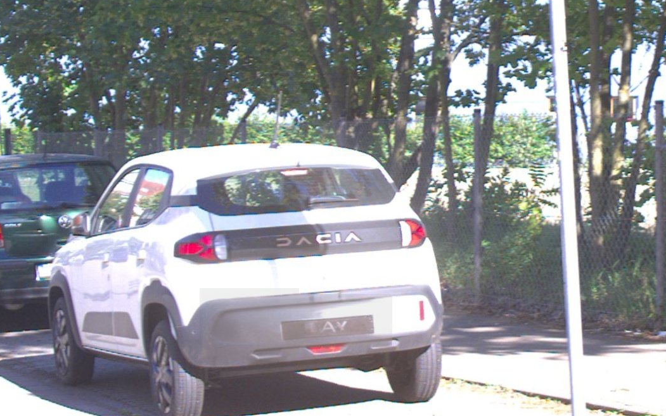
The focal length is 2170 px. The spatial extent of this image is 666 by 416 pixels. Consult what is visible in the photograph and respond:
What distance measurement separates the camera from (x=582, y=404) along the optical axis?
37.8 feet

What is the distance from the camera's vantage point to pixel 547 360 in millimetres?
13670

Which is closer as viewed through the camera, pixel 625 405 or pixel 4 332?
pixel 625 405

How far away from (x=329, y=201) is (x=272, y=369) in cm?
115

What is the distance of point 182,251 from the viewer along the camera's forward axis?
11.6 m

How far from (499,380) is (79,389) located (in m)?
2.91

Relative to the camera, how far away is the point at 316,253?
11492 millimetres

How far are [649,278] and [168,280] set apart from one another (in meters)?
6.60

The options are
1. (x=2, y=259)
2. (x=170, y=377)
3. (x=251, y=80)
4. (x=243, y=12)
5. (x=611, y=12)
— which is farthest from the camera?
(x=251, y=80)

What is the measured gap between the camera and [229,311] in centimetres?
1138

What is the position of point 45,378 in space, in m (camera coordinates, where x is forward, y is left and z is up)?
(14.67, 1.93, -1.14)

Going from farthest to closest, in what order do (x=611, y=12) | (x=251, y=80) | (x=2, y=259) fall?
(x=251, y=80) → (x=611, y=12) → (x=2, y=259)

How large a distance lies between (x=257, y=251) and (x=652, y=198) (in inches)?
286

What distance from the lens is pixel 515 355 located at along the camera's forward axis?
1407 cm

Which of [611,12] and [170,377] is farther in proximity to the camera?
[611,12]

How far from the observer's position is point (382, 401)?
12458mm

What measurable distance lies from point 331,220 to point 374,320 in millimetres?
605

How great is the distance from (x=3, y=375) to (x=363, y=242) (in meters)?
4.26

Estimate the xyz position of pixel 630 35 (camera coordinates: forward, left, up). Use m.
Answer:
(18.88, -2.60, 1.50)

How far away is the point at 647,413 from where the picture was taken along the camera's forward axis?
35.8ft

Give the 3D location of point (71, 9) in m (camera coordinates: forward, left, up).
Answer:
(28.07, 3.36, 2.55)

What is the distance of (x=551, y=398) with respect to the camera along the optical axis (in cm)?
1187

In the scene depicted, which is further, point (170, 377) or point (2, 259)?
point (2, 259)
